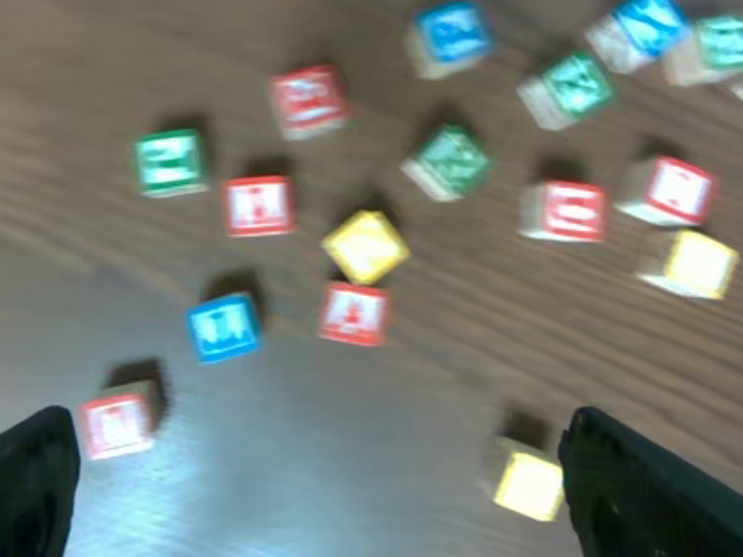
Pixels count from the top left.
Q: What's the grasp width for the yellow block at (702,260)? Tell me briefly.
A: Around 3.6 cm, I'd say.
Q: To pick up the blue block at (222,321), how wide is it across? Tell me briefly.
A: Probably around 3.6 cm.
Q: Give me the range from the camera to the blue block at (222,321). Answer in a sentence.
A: The depth is 30.8 cm.
